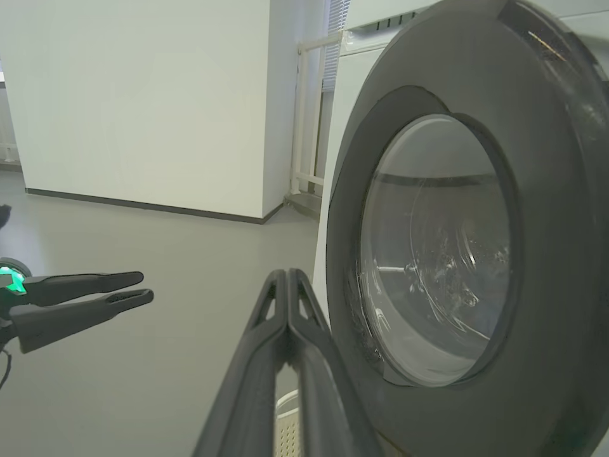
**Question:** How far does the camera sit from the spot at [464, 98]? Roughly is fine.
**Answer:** Roughly 24 cm

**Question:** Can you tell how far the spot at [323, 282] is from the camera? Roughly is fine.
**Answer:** Roughly 63 cm

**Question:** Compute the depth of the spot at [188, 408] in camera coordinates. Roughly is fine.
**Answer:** Roughly 62 cm

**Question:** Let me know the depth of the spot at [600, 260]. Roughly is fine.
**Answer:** Roughly 15 cm

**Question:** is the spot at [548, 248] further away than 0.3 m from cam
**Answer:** No

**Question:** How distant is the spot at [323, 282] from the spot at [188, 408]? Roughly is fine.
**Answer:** Roughly 38 cm

